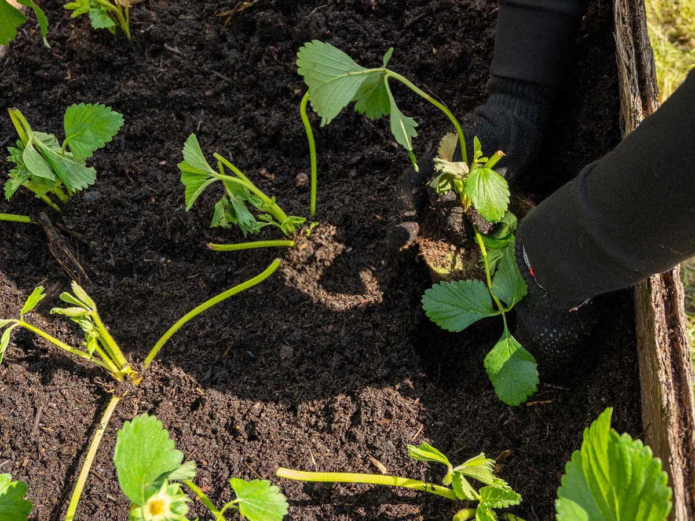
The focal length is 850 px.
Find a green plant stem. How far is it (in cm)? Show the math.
Pixel: (365, 480)
Edges: (277, 471), (453, 492)
Span in pixels = √((453 - 277)² + (492 - 471)²) = 177 px
Real span ≈ 12.4 cm
Distance = focal length · real span / span in pixels = 850 · 12.4 / 177 = 59.5 cm
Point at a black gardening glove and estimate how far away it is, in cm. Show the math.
Pixel: (494, 134)
Edges: (390, 245), (546, 85)
Span in pixels = √((546 - 390)² + (245 - 85)²) = 223 px
Real span ≈ 18.1 cm
Distance = focal length · real span / span in pixels = 850 · 18.1 / 223 = 69.0 cm
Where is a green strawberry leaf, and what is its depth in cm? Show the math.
Pixel: (143, 457)
Edges: (138, 504), (149, 415)
Span in pixels = √((149 - 138)² + (504 - 415)²) = 90 px
Real span ≈ 5.3 cm
Distance = focal length · real span / span in pixels = 850 · 5.3 / 90 = 50.1 cm
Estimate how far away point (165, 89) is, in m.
0.778
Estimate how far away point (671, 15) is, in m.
0.925
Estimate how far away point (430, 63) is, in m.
0.769
